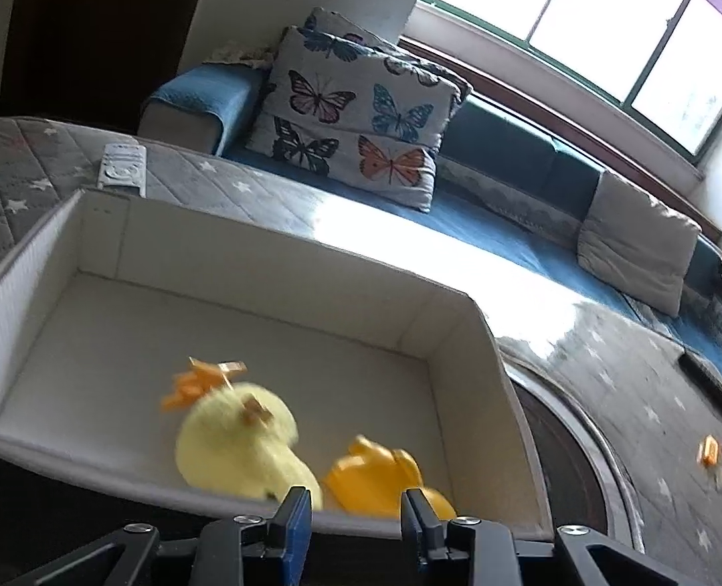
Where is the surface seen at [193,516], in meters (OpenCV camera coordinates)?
(-0.055, 0.072, 0.144)

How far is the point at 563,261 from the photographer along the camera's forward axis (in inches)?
70.40

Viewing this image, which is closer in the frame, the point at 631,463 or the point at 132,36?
the point at 631,463

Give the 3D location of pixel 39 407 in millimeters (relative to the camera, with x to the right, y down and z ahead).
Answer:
(-167, 53, 215)

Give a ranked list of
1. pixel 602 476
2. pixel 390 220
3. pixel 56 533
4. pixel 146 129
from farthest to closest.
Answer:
1. pixel 146 129
2. pixel 390 220
3. pixel 602 476
4. pixel 56 533

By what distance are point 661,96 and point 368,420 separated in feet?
9.903

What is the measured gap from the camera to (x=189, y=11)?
1.657 metres

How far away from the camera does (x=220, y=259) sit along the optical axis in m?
0.309

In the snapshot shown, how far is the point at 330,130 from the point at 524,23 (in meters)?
1.540

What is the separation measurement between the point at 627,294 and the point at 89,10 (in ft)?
8.358

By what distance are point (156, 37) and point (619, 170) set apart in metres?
2.166

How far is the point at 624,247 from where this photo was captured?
1.859m

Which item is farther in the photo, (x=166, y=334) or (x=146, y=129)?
(x=146, y=129)

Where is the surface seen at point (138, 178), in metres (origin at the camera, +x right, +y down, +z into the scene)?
(-0.199, -0.110, 0.413)

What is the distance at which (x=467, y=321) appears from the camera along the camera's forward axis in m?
0.336

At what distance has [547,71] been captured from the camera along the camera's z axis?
88.53 inches

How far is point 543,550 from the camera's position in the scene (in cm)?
8.5

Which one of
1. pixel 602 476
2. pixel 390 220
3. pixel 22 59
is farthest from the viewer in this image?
pixel 22 59

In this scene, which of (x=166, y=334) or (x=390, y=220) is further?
(x=390, y=220)

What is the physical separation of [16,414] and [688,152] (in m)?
3.357

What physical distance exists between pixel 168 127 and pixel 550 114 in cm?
171.0

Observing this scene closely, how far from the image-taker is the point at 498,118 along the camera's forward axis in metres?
1.744

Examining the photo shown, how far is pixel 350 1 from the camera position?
5.326 feet
